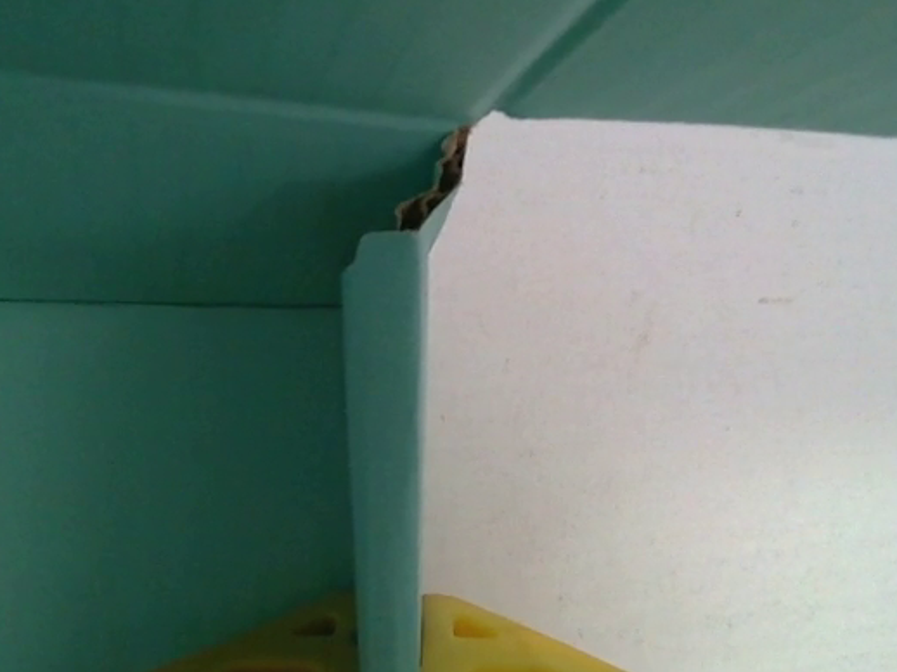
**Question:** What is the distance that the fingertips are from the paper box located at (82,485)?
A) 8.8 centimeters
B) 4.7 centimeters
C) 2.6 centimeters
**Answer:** B)

